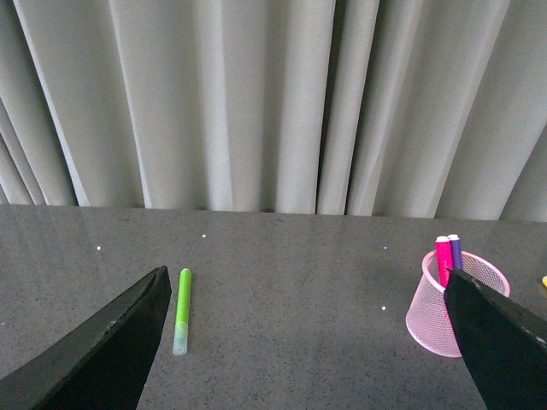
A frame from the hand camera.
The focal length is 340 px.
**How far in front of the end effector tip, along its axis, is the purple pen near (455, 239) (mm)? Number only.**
224

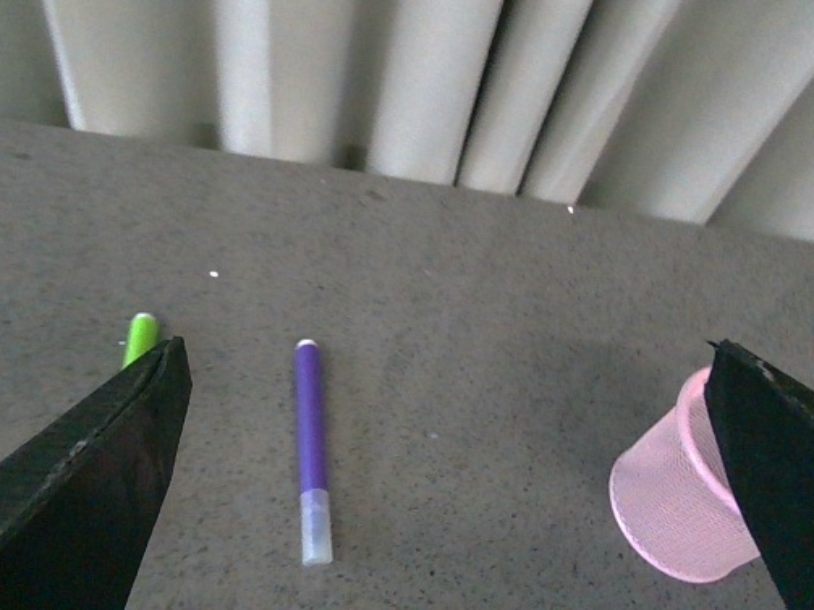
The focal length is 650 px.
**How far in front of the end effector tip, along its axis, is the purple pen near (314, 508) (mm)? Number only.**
146

